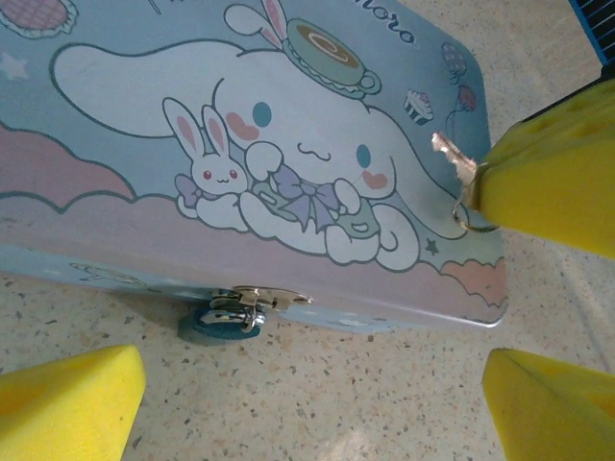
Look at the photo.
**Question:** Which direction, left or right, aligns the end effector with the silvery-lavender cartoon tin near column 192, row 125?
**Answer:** left

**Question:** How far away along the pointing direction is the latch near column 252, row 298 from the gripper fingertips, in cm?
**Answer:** 1.6cm

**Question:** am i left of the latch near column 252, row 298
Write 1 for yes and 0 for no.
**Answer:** 0

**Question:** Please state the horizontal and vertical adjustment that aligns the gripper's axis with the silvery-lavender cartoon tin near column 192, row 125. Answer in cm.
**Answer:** 3.0cm left, then 5.4cm up

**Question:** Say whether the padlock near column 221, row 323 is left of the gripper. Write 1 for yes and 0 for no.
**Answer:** 1

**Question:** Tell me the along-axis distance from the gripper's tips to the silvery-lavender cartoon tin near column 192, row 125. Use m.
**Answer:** 0.026m

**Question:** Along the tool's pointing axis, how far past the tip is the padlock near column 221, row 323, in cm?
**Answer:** 2.7cm

